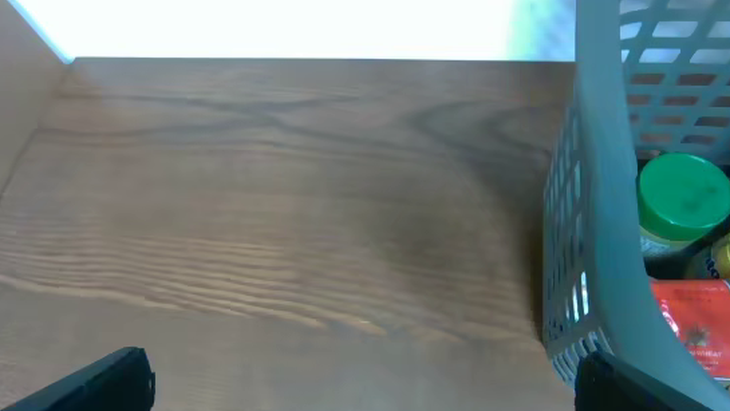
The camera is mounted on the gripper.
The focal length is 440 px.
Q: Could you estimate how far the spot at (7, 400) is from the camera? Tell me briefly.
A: The camera is 43.3 cm from the spot at (7, 400).
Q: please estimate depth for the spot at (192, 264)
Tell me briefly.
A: It's roughly 47.9 cm from the lens.
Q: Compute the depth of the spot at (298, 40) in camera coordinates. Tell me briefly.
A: Estimated at 57.5 cm.
